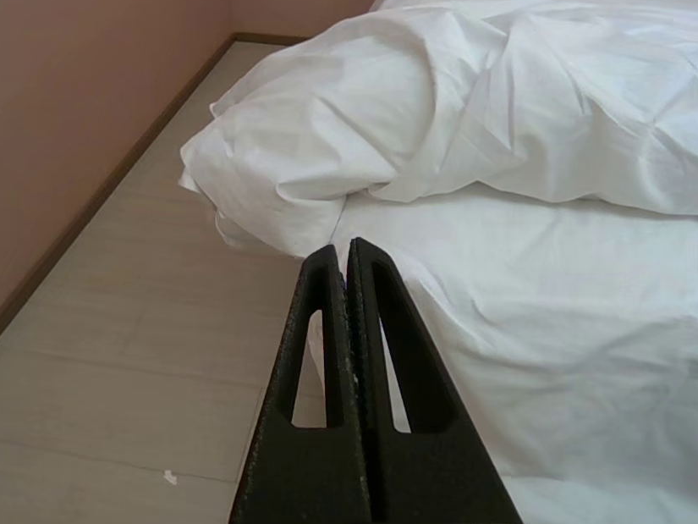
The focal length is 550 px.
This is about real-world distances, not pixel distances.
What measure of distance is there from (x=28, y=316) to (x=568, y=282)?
3.496 feet

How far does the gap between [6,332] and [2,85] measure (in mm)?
488

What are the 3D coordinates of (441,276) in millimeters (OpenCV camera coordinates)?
(76, 13, 475)

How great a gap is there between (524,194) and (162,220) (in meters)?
1.104

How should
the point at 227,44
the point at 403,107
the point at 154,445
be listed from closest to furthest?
the point at 403,107, the point at 154,445, the point at 227,44

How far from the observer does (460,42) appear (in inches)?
18.27

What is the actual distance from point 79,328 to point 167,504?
1.473 ft

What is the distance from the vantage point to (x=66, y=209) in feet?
4.211

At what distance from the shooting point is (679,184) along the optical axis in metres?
0.474

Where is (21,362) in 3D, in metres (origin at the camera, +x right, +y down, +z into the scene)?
(-0.636, 0.195, 1.006)

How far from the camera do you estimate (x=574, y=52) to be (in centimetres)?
47.2

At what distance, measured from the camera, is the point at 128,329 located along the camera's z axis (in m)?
1.099

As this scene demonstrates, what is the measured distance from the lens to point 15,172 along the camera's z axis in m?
1.073

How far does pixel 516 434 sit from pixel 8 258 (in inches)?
40.93

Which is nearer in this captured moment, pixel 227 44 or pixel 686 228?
pixel 686 228

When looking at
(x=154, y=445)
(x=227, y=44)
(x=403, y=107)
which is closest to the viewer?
(x=403, y=107)

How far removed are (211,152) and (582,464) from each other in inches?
18.19

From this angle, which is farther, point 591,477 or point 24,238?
point 24,238

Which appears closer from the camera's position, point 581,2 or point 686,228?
point 686,228

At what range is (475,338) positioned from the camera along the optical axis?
0.477m

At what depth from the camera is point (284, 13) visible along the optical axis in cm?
250.3

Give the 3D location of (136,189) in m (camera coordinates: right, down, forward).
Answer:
(-0.596, -0.204, 1.507)

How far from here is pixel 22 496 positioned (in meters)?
0.808
